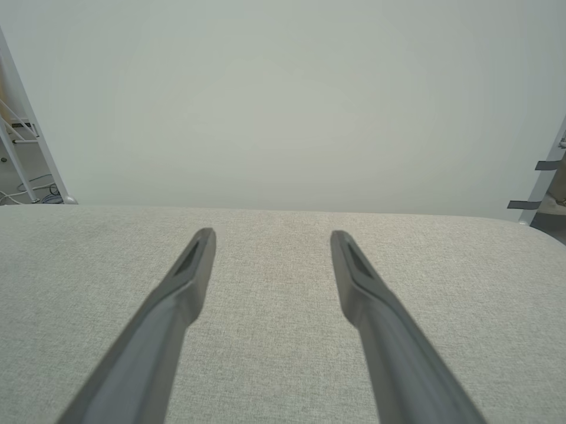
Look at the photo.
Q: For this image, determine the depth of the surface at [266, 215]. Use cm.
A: 47.2 cm.
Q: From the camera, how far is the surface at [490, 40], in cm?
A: 50.4 cm.
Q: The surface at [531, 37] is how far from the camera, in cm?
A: 49.4 cm.
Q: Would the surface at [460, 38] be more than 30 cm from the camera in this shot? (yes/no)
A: Yes.
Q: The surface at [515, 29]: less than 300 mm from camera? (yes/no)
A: No.
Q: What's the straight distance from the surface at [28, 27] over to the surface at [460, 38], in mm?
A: 864 mm.
